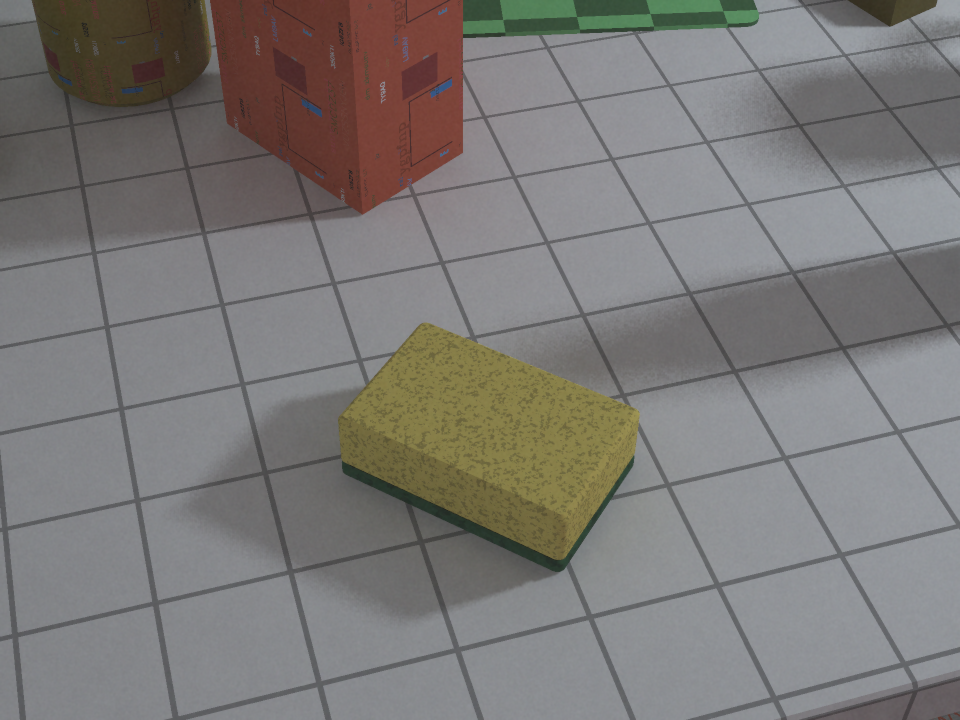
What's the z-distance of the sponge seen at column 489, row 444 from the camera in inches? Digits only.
20.7

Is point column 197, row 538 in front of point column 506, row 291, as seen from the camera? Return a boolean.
true

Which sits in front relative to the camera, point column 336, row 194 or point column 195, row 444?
point column 195, row 444

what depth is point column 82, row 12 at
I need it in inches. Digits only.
26.5

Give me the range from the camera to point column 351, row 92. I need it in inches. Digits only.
24.2

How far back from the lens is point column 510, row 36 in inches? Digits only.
30.0

